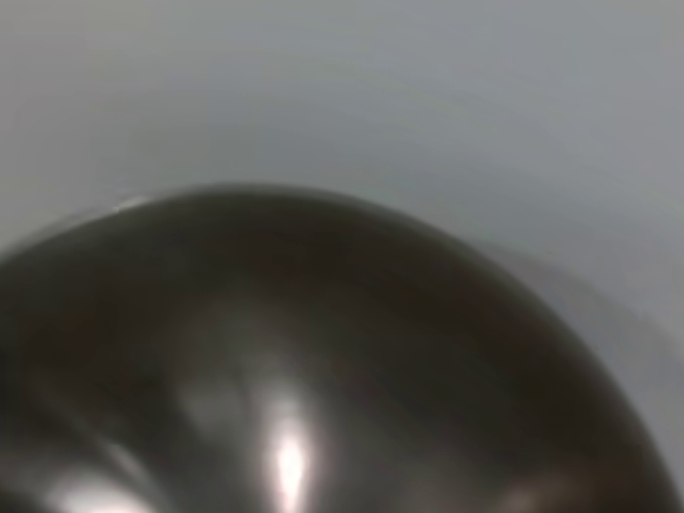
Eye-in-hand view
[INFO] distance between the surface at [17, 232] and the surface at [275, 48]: 120 mm
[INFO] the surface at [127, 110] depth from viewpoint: 355 mm
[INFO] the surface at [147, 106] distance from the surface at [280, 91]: 53 mm
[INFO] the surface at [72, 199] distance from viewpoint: 341 mm
